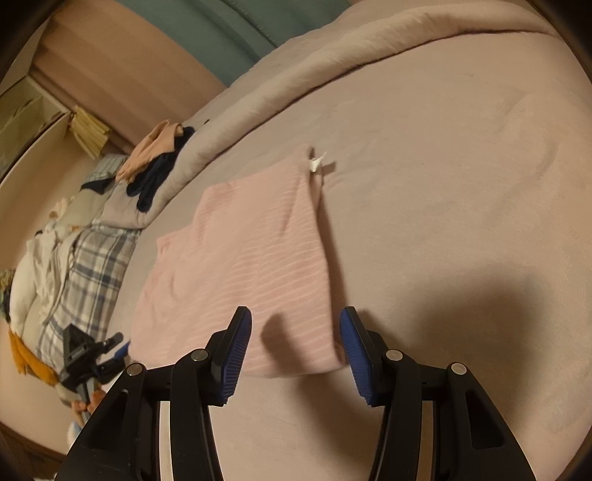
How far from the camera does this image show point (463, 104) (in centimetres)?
14.2

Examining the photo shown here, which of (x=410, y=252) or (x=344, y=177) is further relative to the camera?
(x=344, y=177)

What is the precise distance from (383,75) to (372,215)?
0.909 feet

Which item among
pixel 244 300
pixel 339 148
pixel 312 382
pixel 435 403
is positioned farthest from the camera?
pixel 339 148

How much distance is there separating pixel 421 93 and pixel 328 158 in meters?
0.146

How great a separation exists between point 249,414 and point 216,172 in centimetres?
48.5

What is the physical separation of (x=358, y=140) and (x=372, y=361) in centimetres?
21.9

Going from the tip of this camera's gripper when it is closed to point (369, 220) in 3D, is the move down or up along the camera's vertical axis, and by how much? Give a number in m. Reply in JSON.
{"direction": "up", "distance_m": 0.062}

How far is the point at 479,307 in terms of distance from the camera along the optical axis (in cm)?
8.7

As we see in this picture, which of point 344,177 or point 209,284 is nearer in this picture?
point 344,177

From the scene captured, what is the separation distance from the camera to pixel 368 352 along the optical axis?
0.255 ft

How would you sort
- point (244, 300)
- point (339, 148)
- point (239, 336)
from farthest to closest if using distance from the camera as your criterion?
point (339, 148)
point (244, 300)
point (239, 336)

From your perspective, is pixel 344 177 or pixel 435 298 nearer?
pixel 435 298

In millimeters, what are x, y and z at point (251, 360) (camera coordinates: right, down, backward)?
(-31, 74, -146)

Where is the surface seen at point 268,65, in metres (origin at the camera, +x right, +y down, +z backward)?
(-0.107, -0.728, -0.651)

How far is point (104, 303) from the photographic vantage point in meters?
0.622

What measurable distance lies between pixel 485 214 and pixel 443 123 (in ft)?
0.355

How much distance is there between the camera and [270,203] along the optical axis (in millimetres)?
231

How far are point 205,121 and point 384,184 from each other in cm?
77.8

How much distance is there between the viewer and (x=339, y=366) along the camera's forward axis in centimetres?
11.7

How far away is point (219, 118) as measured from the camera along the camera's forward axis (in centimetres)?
47.6

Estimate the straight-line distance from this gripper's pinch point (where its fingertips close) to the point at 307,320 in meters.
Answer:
0.012

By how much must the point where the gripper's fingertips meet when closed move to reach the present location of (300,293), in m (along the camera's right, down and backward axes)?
(0.002, -0.010, -0.023)

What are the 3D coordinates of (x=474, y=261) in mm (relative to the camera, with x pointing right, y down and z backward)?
(100, 4, -99)

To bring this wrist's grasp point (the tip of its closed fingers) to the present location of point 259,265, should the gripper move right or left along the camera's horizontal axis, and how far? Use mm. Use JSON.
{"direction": "left", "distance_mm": 32}

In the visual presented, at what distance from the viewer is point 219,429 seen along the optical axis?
0.143 m

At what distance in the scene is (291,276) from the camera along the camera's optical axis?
16.4 centimetres
